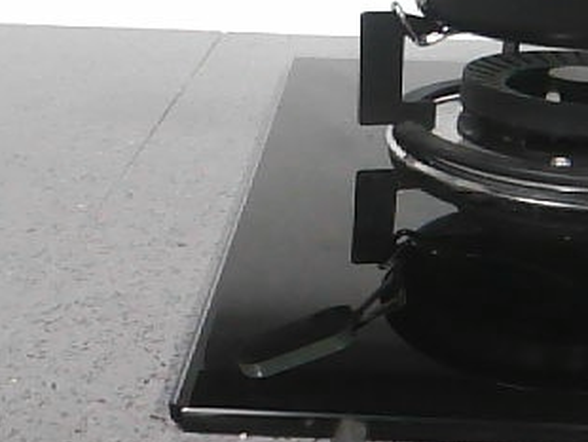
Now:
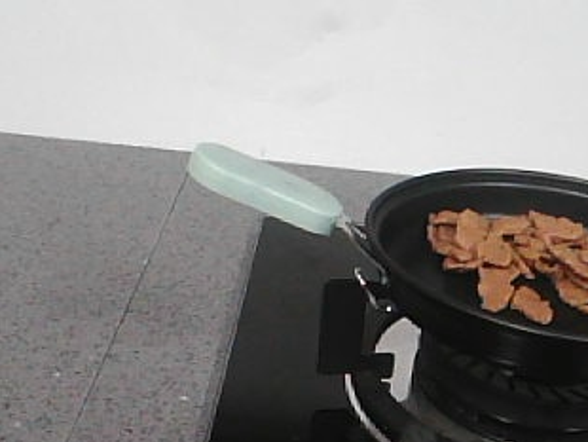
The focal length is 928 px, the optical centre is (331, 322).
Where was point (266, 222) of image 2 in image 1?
[297, 66]
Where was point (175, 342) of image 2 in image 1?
[214, 134]
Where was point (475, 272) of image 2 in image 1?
hidden
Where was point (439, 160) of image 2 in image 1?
hidden
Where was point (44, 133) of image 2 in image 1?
[74, 23]
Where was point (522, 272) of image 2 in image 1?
out of view
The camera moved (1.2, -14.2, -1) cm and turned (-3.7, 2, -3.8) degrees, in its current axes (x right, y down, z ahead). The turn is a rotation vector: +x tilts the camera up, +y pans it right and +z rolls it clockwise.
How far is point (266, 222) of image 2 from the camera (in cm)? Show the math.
Same point in image 1: (297, 66)
Lens distortion: small
Corrected for the turn = (297, 66) rotated by (3.7, -2, 3.8) degrees = (283, -3)
Parallax in y = -3 - 222 = -225 px
Pixels from centre = -3 - 322 = -325 px
Depth = (focal length * move down - pixels from centre * move ahead) / parallax = (928 * (-14.2) - (-325) * (-1)) / (-225) = (-13177.6 - 325) / (-225) = -13502.6 / (-225) = 60.0 cm
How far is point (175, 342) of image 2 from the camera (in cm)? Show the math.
Same point in image 1: (214, 134)
Lens distortion: small
Corrected for the turn = (214, 134) rotated by (3.7, -2, 3.8) degrees = (194, 61)
Parallax in y = 61 - 342 = -281 px
Pixels from centre = 61 - 322 = -261 px
Depth = (focal length * move down - pixels from centre * move ahead) / parallax = (928 * (-14.2) - (-261) * (-1)) / (-281) = (-13177.6 - 261) / (-281) = -13438.6 / (-281) = 47.8 cm
